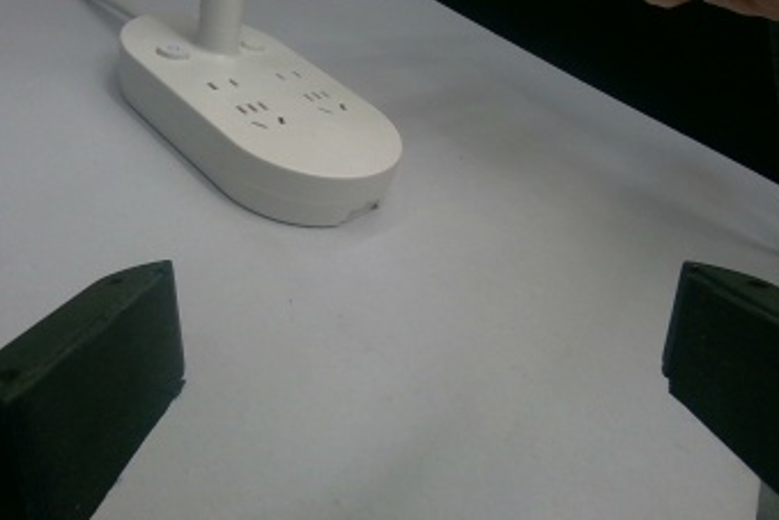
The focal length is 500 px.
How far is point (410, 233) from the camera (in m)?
0.26
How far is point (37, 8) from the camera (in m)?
0.32
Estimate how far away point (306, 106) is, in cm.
26.1
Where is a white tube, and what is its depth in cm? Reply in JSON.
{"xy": [226, 31], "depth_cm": 26.9}
